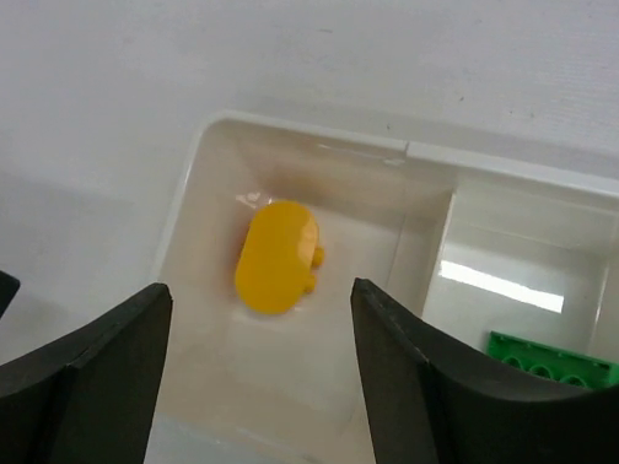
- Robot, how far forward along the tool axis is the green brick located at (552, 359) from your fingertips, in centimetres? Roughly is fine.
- 2 cm.
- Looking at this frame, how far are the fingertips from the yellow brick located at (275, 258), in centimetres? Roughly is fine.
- 12 cm.
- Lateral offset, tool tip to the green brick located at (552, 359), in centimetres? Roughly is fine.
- Right: 14 cm.
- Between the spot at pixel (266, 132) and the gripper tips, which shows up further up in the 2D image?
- The spot at pixel (266, 132).
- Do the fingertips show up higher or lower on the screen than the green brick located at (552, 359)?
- Higher.
